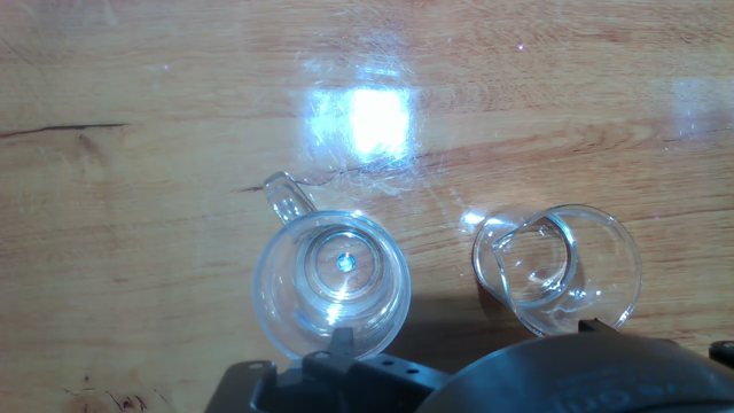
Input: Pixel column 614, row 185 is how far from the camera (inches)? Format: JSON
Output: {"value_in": 16.7}
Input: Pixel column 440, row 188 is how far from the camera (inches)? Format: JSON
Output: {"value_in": 16.8}
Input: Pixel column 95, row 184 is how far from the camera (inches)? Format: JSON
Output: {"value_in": 16.8}
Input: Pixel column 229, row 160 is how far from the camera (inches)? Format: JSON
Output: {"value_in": 16.8}
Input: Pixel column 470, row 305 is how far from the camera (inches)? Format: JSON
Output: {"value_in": 16.8}
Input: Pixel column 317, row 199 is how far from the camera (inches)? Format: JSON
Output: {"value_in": 16.8}
